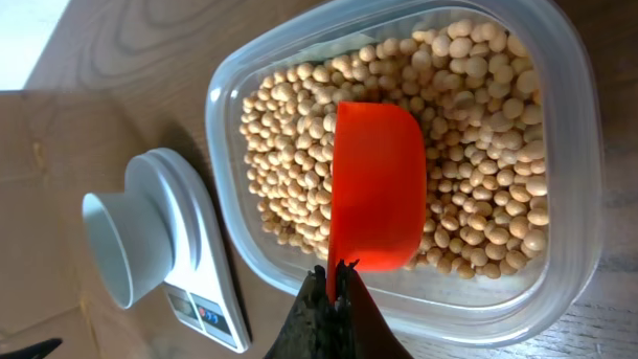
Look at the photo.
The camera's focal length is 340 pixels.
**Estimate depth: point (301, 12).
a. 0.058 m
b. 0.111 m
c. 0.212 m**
c. 0.212 m

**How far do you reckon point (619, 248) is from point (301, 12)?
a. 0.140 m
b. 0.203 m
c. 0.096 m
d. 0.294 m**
b. 0.203 m

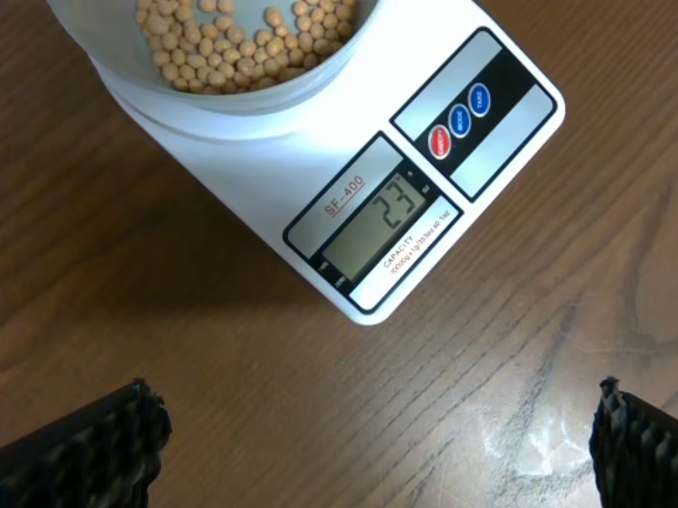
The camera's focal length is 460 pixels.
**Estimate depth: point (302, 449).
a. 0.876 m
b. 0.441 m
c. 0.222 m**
c. 0.222 m

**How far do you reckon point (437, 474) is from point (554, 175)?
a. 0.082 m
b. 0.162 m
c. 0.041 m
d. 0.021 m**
b. 0.162 m

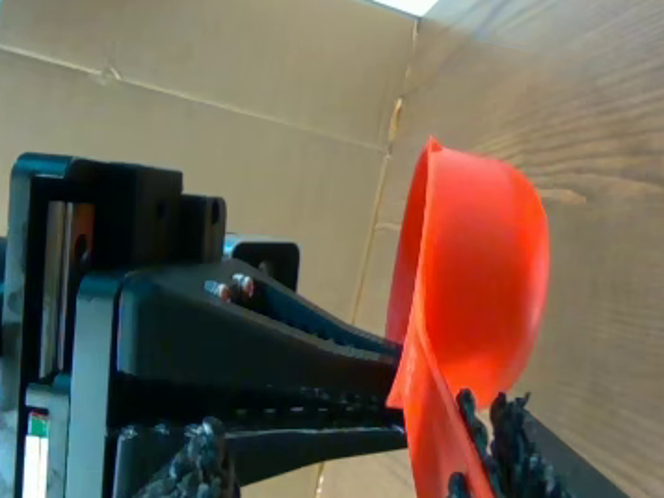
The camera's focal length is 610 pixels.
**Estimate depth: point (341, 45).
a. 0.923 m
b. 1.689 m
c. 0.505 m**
a. 0.923 m

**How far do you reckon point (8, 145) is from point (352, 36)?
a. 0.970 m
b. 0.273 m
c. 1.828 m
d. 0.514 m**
d. 0.514 m

